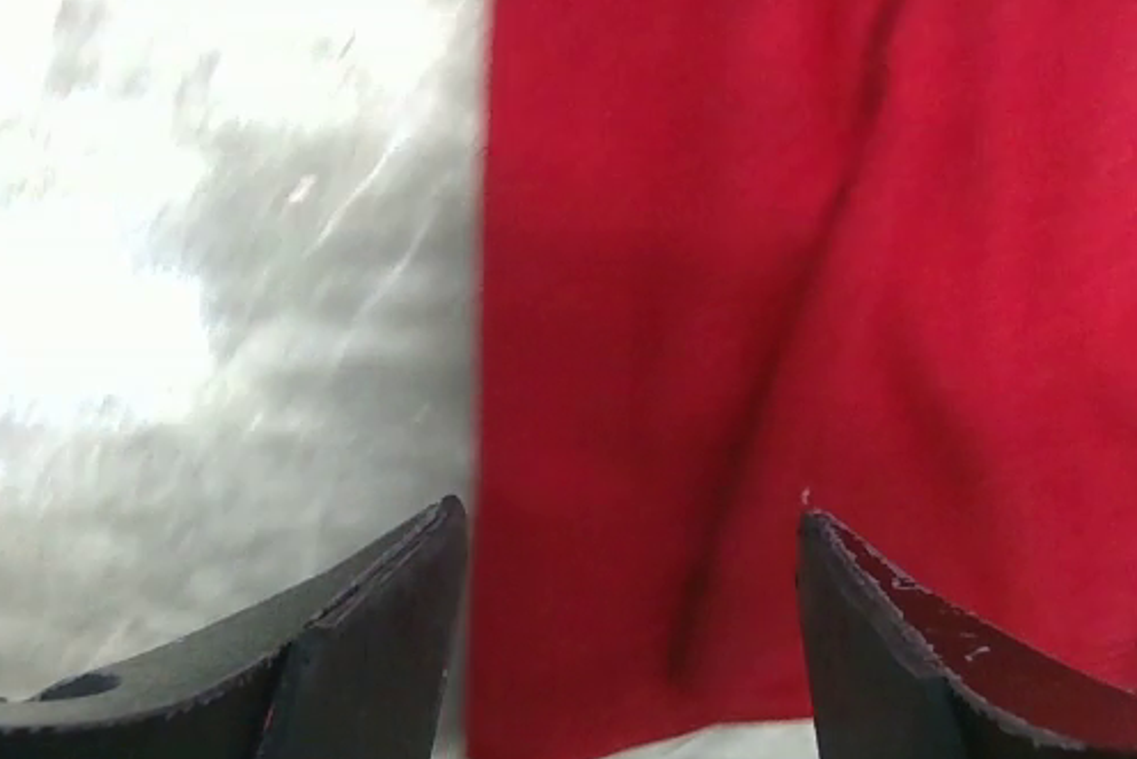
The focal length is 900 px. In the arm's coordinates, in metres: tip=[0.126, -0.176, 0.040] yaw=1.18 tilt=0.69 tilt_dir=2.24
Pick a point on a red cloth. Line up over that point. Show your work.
Red cloth: pixel (899, 173)
Where the gripper would land: (574, 464)
Gap right in the image ~ 0.069 m
Gap up in the image ~ 0.055 m
Image right, in the arm's axes = (cos(yaw), sin(yaw)) = (cos(1.18), sin(1.18)) = (0.381, 0.925)
Image up, in the arm's axes = (-sin(yaw), cos(yaw)) = (-0.925, 0.381)
Move = gap right * image right + gap up * image up = 0.069 * (0.381, 0.925) + 0.055 * (-0.925, 0.381) = (-0.025, 0.085) m
Goal = tip + move = (0.126, -0.176) + (-0.025, 0.085) = (0.101, -0.091) m
Length of the move = sqrt((-0.025)**2 + 0.085**2) = 0.089 m
Lined up to begin with (within 0.02 m)? 0.089 >= 0.02, so no
